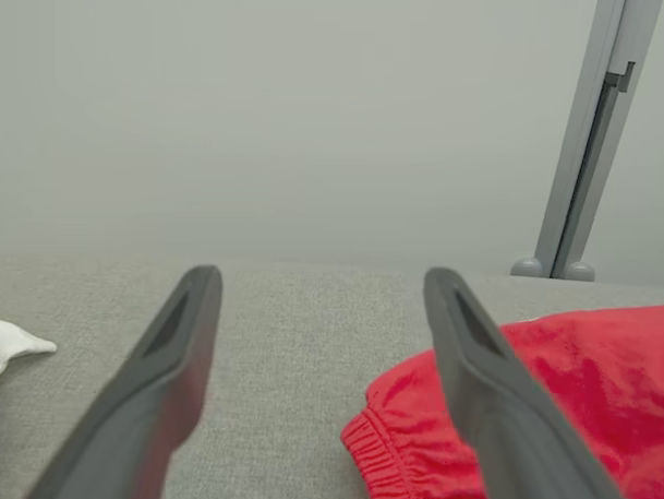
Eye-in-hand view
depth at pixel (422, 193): 27.2 inches
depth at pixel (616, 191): 26.5 inches
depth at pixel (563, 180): 26.6 inches
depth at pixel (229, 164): 27.3 inches
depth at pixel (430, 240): 28.4 inches
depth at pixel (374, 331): 13.5 inches
